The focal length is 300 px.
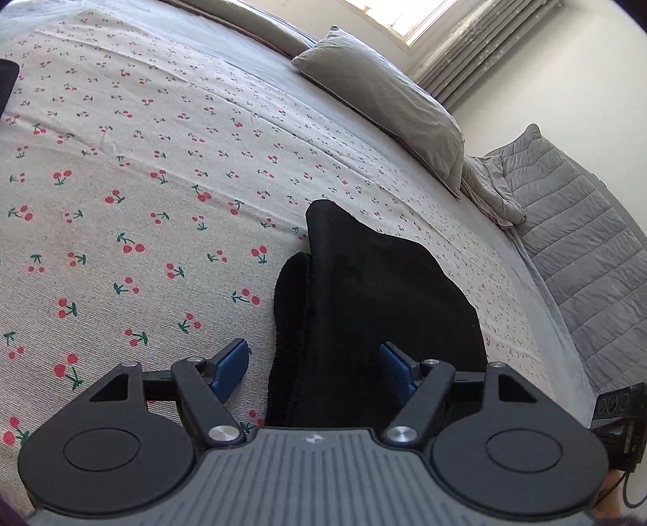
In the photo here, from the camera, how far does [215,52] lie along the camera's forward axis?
453mm

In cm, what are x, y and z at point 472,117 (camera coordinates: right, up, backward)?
(130.6, 130.7, -197.9)

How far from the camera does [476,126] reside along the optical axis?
1.93 metres

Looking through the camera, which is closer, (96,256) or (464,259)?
(96,256)

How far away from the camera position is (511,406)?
6.0cm

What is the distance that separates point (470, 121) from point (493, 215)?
1355 millimetres

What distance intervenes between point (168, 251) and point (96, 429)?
0.446ft

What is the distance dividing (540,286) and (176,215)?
1390 mm

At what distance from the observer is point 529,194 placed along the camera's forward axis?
1275mm

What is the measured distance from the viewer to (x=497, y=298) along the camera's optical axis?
568 millimetres

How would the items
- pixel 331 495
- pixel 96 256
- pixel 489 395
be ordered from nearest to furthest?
pixel 331 495 → pixel 489 395 → pixel 96 256

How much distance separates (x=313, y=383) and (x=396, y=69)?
1.07 metres

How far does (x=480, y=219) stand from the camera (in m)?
1.00

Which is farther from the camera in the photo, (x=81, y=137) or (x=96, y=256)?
(x=81, y=137)

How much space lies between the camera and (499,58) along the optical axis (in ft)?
5.51

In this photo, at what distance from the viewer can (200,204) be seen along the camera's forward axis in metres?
0.21

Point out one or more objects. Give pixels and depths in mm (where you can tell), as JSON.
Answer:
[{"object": "black pants", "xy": [375, 307]}, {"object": "cherry-print bedspread", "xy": [141, 182], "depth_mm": 184}]

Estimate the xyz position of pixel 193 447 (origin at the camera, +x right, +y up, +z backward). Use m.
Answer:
(-0.026, -0.037, -0.053)
